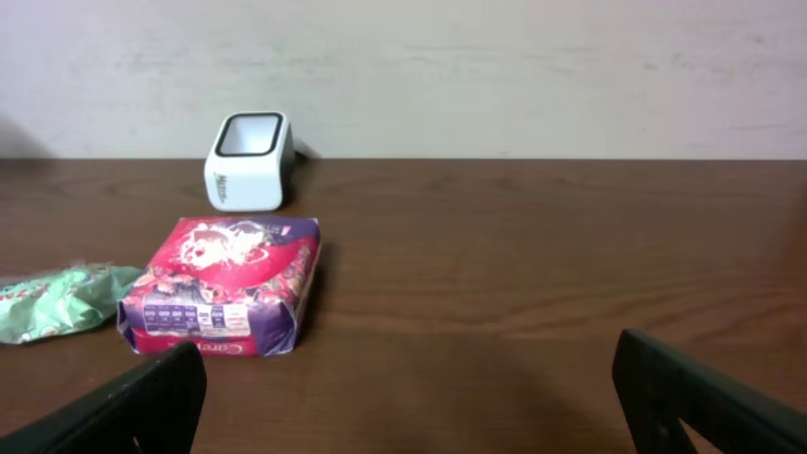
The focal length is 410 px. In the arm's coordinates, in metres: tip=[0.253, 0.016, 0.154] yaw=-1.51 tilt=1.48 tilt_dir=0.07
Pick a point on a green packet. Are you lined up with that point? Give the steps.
Green packet: at (57, 303)
Where the gripper would land, going straight down: below the picture
Gap right in the picture ≈ -0.264 m
Gap up in the picture ≈ 0.167 m
Picture right, in the arm's axes = (cos(yaw), sin(yaw)) = (cos(-1.51), sin(-1.51)) = (0.061, -0.998)
Picture up, in the arm's axes = (-sin(yaw), cos(yaw)) = (0.998, 0.061)
Move = gap right × picture right + gap up × picture up = -0.264 × (0.061, -0.998) + 0.167 × (0.998, 0.061) = (0.151, 0.274) m
New position = tip + move = (0.253, 0.016) + (0.151, 0.274) = (0.404, 0.290) m
Distance to move = √(0.151² + 0.274²) = 0.313 m
Lined up (within 0.02 m)? 0.313 ≥ 0.02, so no
